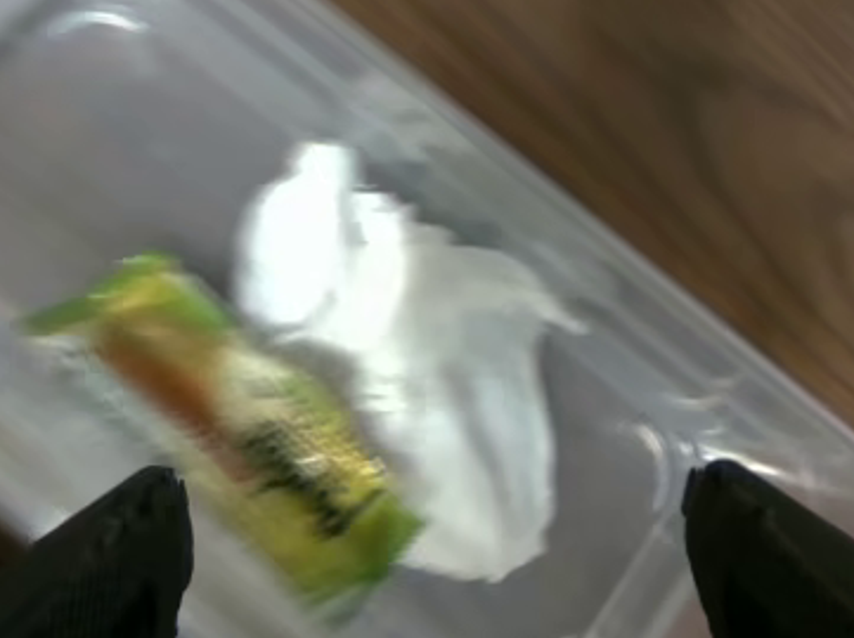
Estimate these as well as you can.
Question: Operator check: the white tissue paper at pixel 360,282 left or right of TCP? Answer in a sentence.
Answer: With the gripper as reference, the white tissue paper at pixel 360,282 sits to the left.

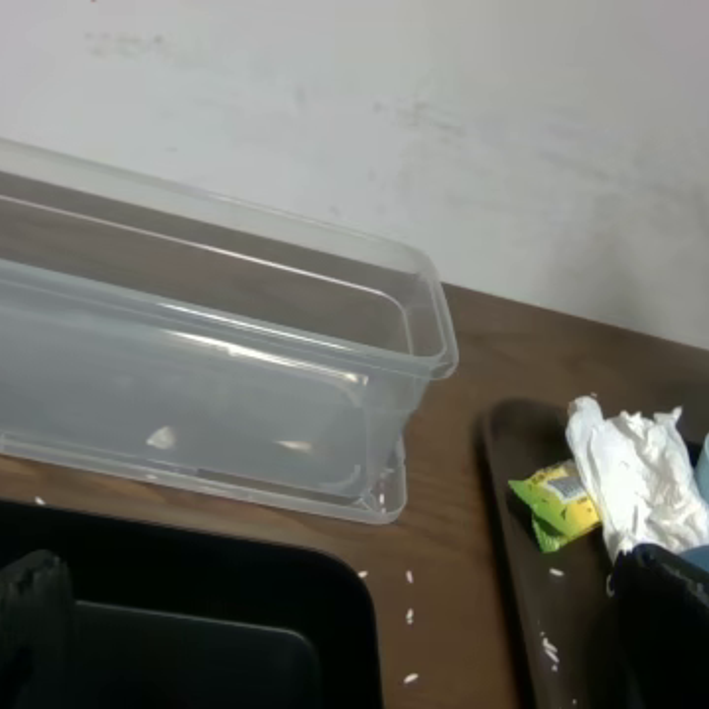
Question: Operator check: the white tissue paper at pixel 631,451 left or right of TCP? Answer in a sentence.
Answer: With the gripper as reference, the white tissue paper at pixel 631,451 sits to the right.

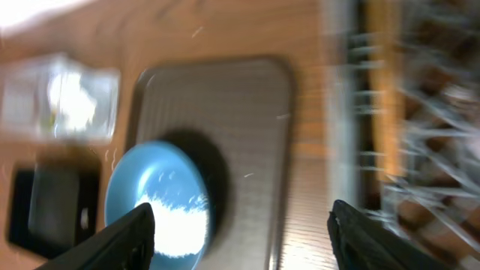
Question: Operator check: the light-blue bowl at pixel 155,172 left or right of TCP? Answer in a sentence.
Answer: With the gripper as reference, the light-blue bowl at pixel 155,172 sits to the left.

